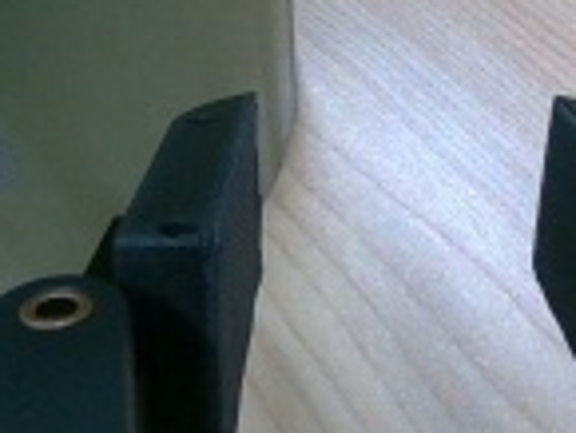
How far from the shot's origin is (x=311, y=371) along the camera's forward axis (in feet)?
0.585

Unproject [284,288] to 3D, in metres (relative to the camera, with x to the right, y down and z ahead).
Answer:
(-0.001, 0.015, 0.188)

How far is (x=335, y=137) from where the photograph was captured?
20.5 centimetres

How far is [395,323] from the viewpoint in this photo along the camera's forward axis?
0.592 feet

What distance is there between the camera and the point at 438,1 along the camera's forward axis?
0.221 metres

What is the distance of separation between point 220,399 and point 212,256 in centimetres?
1.3

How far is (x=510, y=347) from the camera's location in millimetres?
175

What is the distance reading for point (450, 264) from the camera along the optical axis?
7.29 inches

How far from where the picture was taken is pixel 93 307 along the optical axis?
0.233 ft

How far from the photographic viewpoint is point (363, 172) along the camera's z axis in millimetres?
199

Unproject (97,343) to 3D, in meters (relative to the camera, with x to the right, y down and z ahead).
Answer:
(-0.014, 0.009, 0.067)

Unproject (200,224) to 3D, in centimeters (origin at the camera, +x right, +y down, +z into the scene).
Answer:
(-0.7, 0.1, 7.5)

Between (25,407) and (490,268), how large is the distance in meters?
0.138

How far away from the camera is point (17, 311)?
0.070 m
